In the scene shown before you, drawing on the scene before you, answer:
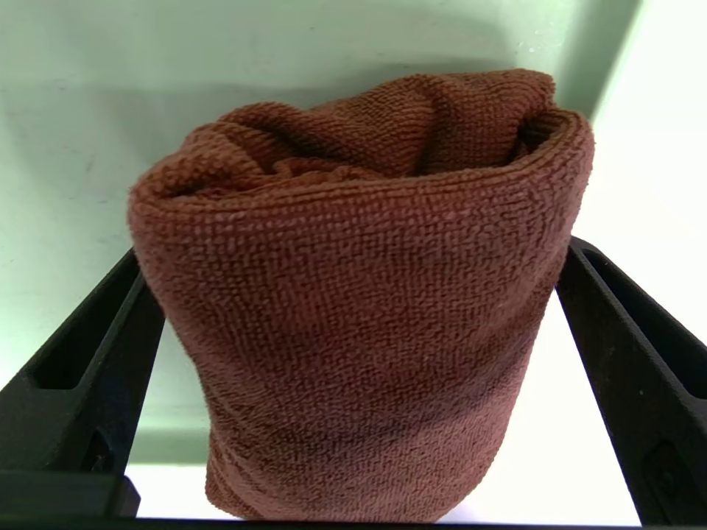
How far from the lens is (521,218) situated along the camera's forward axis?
0.073 m

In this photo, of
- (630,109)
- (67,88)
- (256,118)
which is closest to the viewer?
(256,118)

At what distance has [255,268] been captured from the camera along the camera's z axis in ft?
0.205

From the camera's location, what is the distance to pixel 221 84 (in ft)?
0.366

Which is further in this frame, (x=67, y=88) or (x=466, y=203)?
(x=67, y=88)

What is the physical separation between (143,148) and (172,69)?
0.022m

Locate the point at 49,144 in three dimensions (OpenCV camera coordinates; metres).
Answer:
(-0.076, -0.030, 0.114)

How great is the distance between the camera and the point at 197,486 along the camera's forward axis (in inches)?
8.28

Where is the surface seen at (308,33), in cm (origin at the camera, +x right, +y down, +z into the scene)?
(-1.0, -5.3, 10.8)

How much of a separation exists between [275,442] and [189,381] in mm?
94

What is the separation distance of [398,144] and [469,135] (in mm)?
14

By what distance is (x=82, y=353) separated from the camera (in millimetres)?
81

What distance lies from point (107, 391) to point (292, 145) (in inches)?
2.07

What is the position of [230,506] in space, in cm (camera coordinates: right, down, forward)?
(-3.3, 6.5, 12.6)

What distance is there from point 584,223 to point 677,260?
0.131ft

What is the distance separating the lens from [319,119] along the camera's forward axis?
8.5 cm

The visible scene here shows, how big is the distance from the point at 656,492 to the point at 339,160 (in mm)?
76

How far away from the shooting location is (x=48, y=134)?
4.45 inches

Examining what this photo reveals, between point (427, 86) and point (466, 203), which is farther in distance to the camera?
point (427, 86)

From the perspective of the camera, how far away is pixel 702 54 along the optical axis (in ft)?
0.409

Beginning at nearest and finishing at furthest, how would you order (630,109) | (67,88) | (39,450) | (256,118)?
(39,450) < (256,118) < (67,88) < (630,109)

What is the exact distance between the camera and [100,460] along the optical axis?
72 mm

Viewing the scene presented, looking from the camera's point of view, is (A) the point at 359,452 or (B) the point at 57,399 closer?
(B) the point at 57,399
